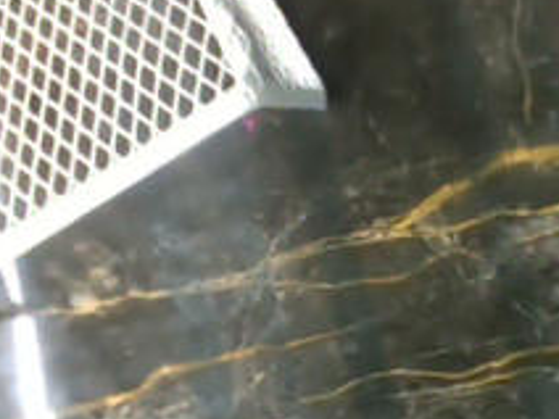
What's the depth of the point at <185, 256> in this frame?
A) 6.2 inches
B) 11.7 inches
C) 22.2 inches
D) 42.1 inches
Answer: B
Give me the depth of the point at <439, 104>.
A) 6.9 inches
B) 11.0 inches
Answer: B
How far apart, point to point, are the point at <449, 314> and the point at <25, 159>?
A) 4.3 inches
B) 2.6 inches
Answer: A
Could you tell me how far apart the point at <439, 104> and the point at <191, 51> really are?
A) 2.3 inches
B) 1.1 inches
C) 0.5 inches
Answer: A
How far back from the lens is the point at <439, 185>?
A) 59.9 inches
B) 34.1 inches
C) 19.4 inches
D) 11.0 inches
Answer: D
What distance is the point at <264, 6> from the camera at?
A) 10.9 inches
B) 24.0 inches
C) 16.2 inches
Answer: A
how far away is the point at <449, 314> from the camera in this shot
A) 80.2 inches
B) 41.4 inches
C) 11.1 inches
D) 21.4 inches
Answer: C
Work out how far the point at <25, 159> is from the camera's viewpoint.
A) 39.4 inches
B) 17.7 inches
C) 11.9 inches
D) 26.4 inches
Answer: C
